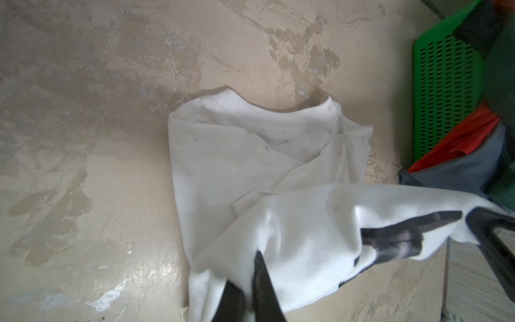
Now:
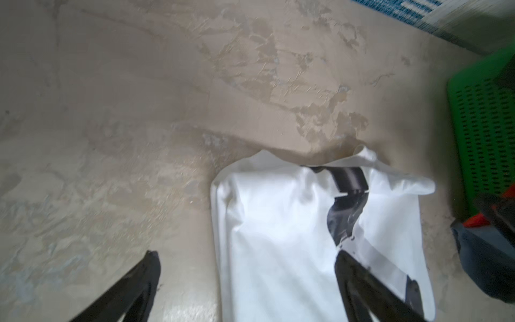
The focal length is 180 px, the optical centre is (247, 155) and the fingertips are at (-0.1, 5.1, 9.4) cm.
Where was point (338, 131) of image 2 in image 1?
[311, 64]
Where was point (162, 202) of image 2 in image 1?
[111, 99]
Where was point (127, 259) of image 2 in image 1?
[67, 156]
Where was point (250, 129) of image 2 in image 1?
[219, 39]
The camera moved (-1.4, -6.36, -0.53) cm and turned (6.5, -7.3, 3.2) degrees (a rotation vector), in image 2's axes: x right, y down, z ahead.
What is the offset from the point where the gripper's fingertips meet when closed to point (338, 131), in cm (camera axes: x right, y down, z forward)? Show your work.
Same point in image 1: (311, 64)
Lens distortion: small, but non-square pixels can throw off triangulation
Depth by eye ≈ 25.5 cm
Right of the camera ≈ 12.9 cm
Down from the camera ≈ -3.2 cm
From the fingertips = (right, down, depth) - fingertips = (12.9, -3.2, 25.5) - (-0.1, 5.1, 9.4) = (13.0, -8.3, 16.1) cm
Between the fingers? no
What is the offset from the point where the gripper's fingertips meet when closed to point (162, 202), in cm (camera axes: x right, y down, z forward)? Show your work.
Same point in image 1: (111, 99)
Lens distortion: small, but non-square pixels can throw off triangulation
Depth by eye ≈ 17.8 cm
Right of the camera ≈ -8.4 cm
Down from the camera ≈ 4.3 cm
From the fingertips = (right, down, depth) - fingertips = (-8.4, 4.3, 17.8) - (-0.1, 5.1, 9.4) = (-8.3, -0.8, 8.4) cm
Between the fingers? no
